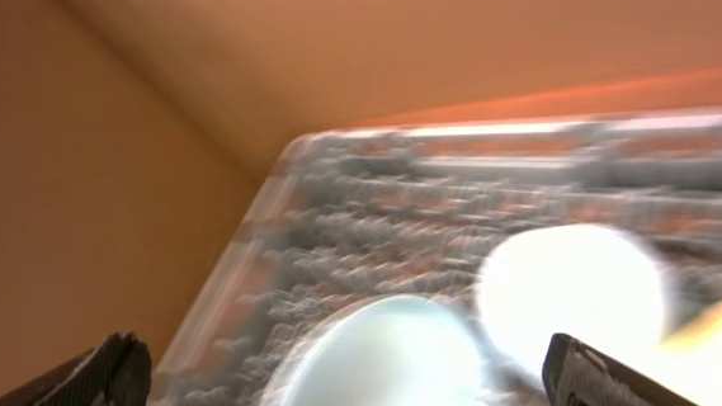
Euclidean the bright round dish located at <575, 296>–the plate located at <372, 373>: 13.8 centimeters
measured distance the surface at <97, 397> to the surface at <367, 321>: 19.4 centimeters
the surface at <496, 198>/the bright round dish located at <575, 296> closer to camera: The bright round dish located at <575, 296>
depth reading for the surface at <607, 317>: 24.7 centimeters
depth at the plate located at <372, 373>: 26.4 centimeters
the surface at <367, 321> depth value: 25.7 centimeters
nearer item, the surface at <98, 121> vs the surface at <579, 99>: The surface at <579, 99>
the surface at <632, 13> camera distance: 38.6 centimeters
